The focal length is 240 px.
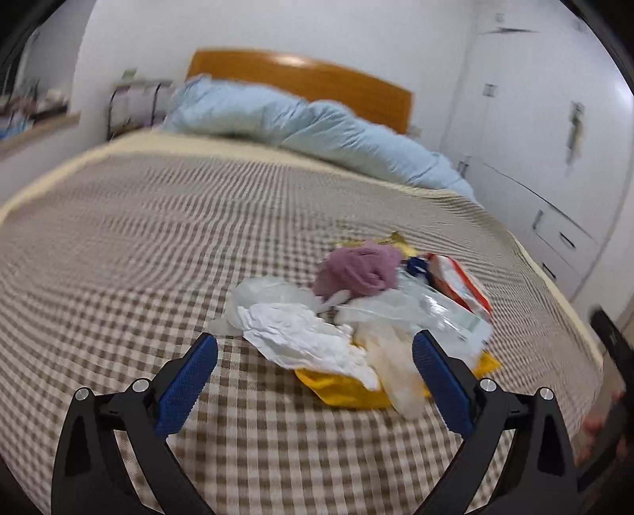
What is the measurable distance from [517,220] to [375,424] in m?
1.565

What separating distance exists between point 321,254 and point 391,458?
254mm

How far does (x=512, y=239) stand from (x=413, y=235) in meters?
0.529

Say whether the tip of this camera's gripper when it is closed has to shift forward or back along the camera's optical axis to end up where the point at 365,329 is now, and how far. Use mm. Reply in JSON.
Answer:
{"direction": "forward", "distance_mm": 44}

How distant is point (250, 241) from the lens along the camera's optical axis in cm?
31.3

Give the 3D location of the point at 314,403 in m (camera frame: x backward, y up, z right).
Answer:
(-0.150, -0.094, 0.000)

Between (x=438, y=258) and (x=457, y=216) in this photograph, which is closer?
(x=438, y=258)

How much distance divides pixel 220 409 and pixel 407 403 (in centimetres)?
12.7

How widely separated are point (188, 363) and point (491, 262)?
62.4 cm

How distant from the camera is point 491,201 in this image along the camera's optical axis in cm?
129.6

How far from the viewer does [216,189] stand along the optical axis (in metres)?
0.423

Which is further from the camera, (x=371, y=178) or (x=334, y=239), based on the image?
(x=371, y=178)

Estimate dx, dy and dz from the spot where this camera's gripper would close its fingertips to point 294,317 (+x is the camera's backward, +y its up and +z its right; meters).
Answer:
(-0.035, 0.000, -0.013)

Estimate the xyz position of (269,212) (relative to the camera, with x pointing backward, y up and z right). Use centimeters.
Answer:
(-38.9, 8.8, -7.2)

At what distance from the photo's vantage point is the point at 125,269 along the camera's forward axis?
0.204 meters

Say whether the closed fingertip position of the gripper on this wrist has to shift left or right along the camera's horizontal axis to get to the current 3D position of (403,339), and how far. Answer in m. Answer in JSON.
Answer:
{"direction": "right", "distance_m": 0.070}

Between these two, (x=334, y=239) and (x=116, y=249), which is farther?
(x=334, y=239)

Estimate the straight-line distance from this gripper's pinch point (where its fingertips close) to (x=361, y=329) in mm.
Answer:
58

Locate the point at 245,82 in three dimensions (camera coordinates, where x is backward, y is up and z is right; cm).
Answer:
(-134.8, 132.8, -49.2)

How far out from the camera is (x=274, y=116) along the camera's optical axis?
2.657 ft

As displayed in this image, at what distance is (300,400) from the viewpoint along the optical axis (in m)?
0.149

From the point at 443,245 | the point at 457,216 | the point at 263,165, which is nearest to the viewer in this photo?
the point at 443,245

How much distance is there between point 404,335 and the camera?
175 mm

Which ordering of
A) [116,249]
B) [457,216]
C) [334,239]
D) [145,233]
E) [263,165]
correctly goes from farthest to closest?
[457,216]
[263,165]
[334,239]
[145,233]
[116,249]

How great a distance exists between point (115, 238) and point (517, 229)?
5.633ft

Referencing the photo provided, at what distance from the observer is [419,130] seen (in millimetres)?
1735

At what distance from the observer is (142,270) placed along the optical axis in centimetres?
21.1
